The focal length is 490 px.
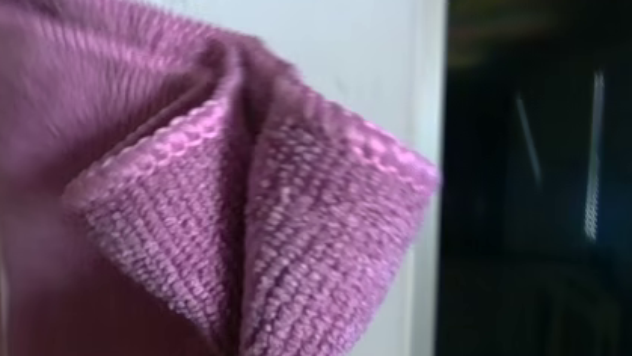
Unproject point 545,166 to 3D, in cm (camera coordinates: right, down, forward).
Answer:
(24.1, -1.2, 55.0)

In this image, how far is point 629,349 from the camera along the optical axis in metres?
0.549

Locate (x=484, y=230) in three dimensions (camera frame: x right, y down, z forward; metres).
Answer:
(0.177, 0.055, 0.543)

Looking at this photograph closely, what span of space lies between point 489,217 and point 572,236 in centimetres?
9.1

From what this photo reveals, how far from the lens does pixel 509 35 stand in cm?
53.9

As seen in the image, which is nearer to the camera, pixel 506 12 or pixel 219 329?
pixel 219 329

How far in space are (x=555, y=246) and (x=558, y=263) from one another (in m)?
0.018

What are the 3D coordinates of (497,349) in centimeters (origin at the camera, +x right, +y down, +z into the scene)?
(19.0, 18.2, 54.4)

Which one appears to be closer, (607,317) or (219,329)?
(219,329)

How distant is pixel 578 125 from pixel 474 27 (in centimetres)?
15.3

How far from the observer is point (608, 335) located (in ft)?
1.803

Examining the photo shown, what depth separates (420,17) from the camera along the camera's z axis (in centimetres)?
46.6

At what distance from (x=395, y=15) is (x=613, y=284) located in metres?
0.366

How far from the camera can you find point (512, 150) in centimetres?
54.5

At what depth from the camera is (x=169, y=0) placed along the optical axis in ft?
1.400

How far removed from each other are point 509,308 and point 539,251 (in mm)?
69

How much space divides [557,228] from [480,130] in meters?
0.135

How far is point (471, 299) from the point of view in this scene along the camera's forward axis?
0.539m

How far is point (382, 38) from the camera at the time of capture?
1.508ft

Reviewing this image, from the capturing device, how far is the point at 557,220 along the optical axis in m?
0.554
